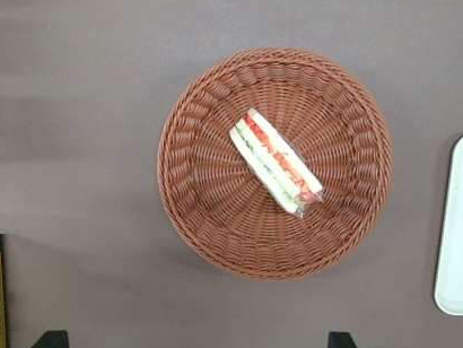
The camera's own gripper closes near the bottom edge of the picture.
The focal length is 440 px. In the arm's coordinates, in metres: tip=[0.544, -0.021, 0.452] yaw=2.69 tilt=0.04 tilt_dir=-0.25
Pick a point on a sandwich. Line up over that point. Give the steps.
Sandwich: at (277, 163)
Going straight down, the gripper lands at: (235, 180)
Offset right in the picture ≈ 0.051 m
Offset up in the picture ≈ 0.030 m
Picture right, in the arm's axes = (cos(yaw), sin(yaw)) = (cos(2.69), sin(2.69)) = (-0.900, 0.436)
Picture up, in the arm's axes = (-sin(yaw), cos(yaw)) = (-0.436, -0.900)
Move = offset right * picture right + offset up * picture up = 0.051 * (-0.900, 0.436) + 0.030 * (-0.436, -0.900) = (-0.059, -0.005) m
Goal = tip + move = (0.544, -0.021) + (-0.059, -0.005) = (0.485, -0.026) m
Length of the move = sqrt((-0.059)^2 + (-0.005)^2) = 0.059 m
Lined up before moving (within 0.02 m)? 0.059 >= 0.02, so no
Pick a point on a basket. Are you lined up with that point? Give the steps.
Basket: at (209, 203)
Going straight down, the gripper lands at: (235, 180)
Offset right in the picture ≈ -0.036 m
Offset up in the picture ≈ -0.033 m
Picture right, in the arm's axes = (cos(yaw), sin(yaw)) = (cos(2.69), sin(2.69)) = (-0.900, 0.436)
Picture up, in the arm's axes = (-sin(yaw), cos(yaw)) = (-0.436, -0.900)
Move = offset right * picture right + offset up * picture up = -0.036 * (-0.900, 0.436) + (-0.033) * (-0.436, -0.900) = (0.047, 0.014) m
Goal = tip + move = (0.544, -0.021) + (0.047, 0.014) = (0.591, -0.007) m
Length of the move = sqrt(0.047^2 + 0.014^2) = 0.049 m
Lined up (within 0.02 m)? 0.049 >= 0.02, so no
